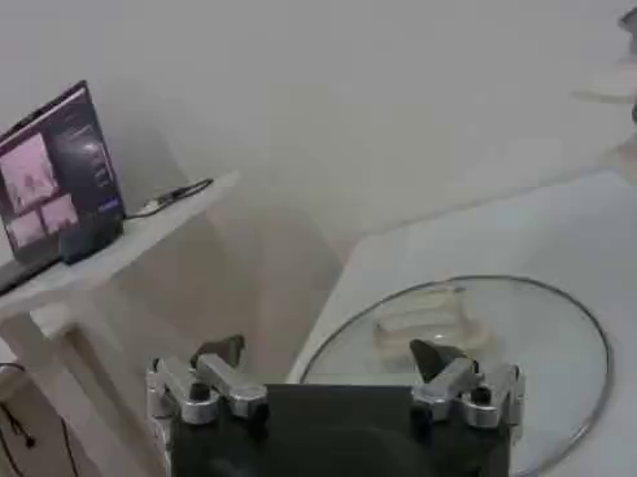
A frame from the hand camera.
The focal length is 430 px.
1. How far is the laptop @ <48, 175> from me, looking through this camera, in millimeters? Roughly is fine.
800 mm
2. please estimate depth for the lid @ <504, 341>
Report lengths in millimeters. Roughly is fine.
401 mm
3. Find the distance between the point at <118, 359> and the camera. Report lengths in millimeters. Roughly is fine.
1224 mm
4. Looking at this photo, what's the depth of the point at <475, 342>, in millimeters? Roughly is fine.
375 mm
5. what is distance of the point at <253, 78> to the camera
Report lengths in millimeters. Roughly is fine.
754 mm
6. Along the viewing direction, how far away is the point at <90, 344>, in millimeters? Roughly is fine.
1239 mm
7. What's the range from the camera to the point at <24, 57>, in millimeters? Roughly is fine.
891 mm
8. Depth estimate for the point at <567, 319>, please. Report lengths in millimeters. Roughly is fine.
387 mm
